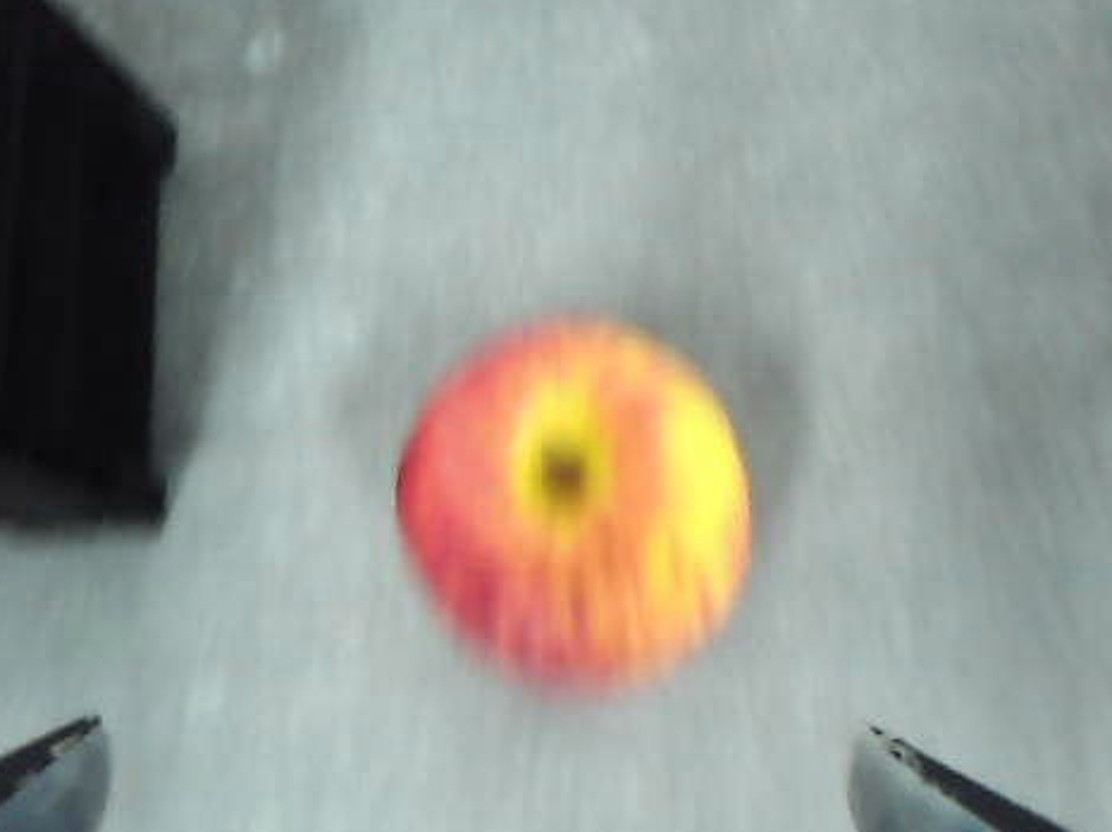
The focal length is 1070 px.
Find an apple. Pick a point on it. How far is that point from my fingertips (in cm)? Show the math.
Where the fingertips would meet: pixel (512, 798), depth ≈ 12.3 cm
Apple: pixel (571, 494), depth ≈ 20.4 cm
Forward = object depth − fingertip depth = 20.4 − 12.3 = 8.1 cm
Right of the fingertips ≈ 1.2 cm
Down from the fingertips ≈ -3.8 cm
Straight-line distance = √(forward² + right² + down²) = √(8.1² + 1.2² + (-3.8)²) = 9.0 cm
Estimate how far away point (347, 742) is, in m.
0.272
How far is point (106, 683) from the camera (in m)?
0.290
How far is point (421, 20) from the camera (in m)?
0.306
